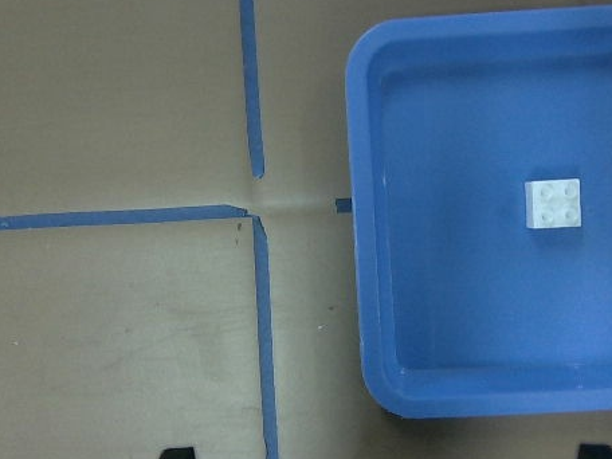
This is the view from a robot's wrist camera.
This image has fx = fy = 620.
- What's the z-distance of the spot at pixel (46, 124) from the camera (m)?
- 0.480m.
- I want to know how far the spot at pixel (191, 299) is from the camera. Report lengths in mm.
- 470mm.
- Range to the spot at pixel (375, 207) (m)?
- 0.436m.
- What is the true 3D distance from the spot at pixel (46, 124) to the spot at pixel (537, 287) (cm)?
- 38.5cm.
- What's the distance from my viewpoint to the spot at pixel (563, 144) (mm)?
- 445mm.
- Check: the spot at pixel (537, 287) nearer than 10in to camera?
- No.
